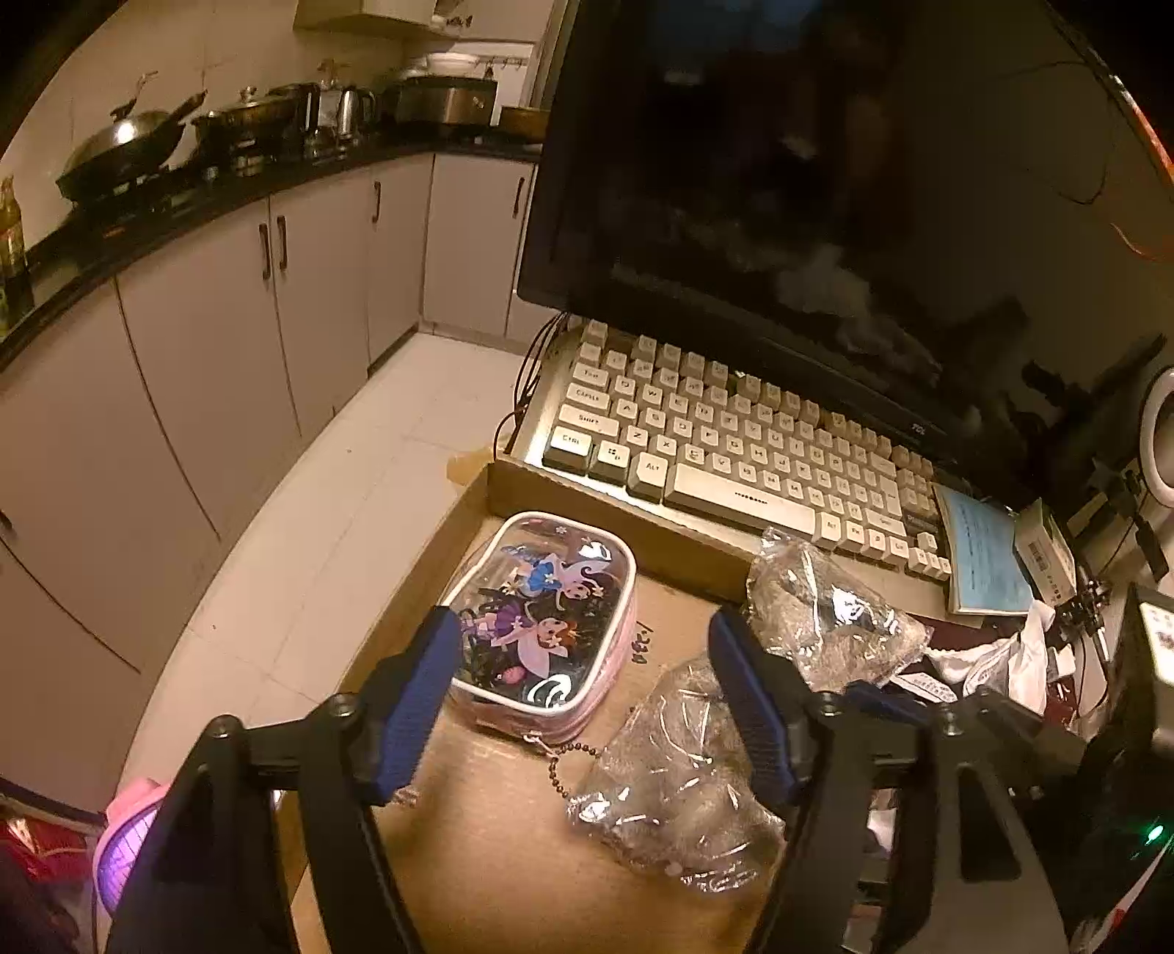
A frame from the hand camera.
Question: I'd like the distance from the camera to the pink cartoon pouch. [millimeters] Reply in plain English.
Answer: Close to 177 millimetres.

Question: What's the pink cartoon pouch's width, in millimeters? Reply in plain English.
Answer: 77 millimetres, roughly.

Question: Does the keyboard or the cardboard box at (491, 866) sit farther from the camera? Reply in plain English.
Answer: It would be the keyboard.

